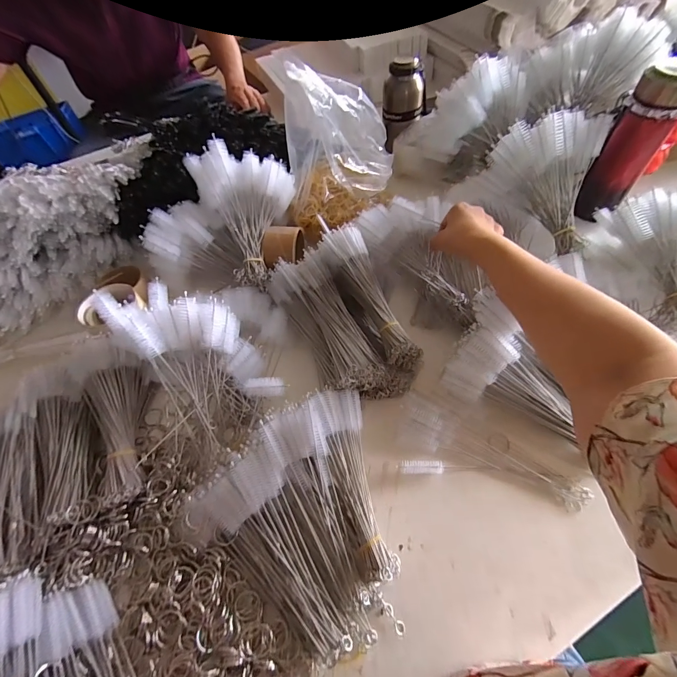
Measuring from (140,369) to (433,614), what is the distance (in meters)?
0.450

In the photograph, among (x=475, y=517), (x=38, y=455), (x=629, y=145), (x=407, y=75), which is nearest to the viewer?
(x=475, y=517)

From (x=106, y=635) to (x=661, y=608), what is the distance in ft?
1.489

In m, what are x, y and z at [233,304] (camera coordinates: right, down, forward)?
(-0.152, -0.049, 0.504)

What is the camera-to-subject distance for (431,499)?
0.398 meters

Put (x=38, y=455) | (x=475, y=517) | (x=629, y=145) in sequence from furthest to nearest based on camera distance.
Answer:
(x=629, y=145), (x=38, y=455), (x=475, y=517)

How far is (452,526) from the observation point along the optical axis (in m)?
0.384

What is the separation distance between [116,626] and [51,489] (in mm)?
169

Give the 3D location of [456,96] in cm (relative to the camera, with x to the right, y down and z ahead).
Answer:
(18.2, -37.4, 53.7)

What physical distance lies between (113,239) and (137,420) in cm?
34.2

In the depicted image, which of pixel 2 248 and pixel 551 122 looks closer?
pixel 551 122

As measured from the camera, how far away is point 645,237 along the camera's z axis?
45.5 centimetres

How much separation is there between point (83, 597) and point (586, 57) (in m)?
1.004

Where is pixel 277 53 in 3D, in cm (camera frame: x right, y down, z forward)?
(-16.8, -79.0, 96.3)

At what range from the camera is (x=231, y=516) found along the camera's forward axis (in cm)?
37.1

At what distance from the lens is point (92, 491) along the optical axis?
1.335ft

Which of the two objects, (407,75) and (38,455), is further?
(407,75)

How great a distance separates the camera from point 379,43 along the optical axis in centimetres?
82.0

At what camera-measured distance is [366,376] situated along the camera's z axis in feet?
1.411

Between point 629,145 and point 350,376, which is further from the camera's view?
point 629,145

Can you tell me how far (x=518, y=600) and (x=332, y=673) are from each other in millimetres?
193

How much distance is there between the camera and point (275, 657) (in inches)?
12.89

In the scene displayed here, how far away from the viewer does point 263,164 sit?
534 millimetres
